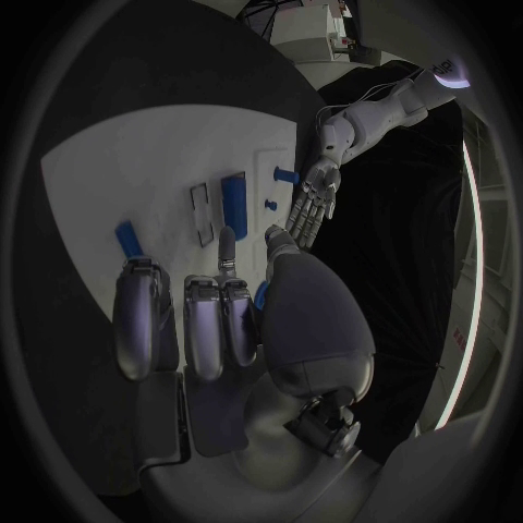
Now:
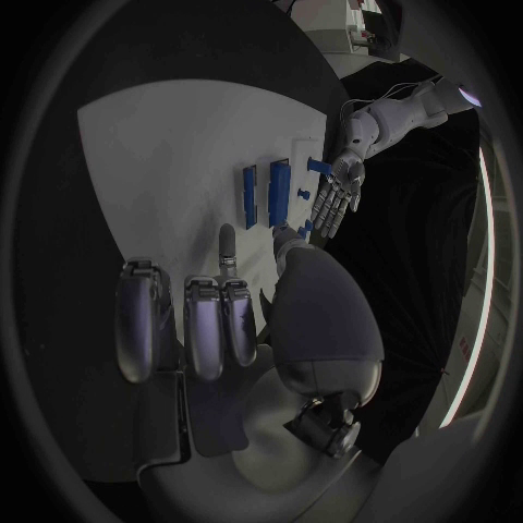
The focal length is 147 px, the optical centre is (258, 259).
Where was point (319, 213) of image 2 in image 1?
[296, 222]
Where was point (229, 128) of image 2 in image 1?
[178, 149]
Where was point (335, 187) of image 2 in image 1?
[311, 196]
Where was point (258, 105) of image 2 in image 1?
[211, 121]
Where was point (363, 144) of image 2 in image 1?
[338, 149]
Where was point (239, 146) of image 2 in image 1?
[189, 165]
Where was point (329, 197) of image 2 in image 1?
[305, 206]
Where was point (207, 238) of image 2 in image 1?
[162, 257]
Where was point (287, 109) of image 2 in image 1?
[246, 121]
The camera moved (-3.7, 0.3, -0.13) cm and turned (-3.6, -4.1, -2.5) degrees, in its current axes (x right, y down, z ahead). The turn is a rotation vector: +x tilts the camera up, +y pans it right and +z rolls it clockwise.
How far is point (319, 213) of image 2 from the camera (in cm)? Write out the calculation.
Same point in image 1: (296, 222)
Lens distortion: too large to triangulate
Estimated depth ≈ 34.8 cm
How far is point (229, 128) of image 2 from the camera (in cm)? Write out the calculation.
Same point in image 1: (178, 149)
Lens distortion: too large to triangulate
Estimated depth ≈ 11.2 cm
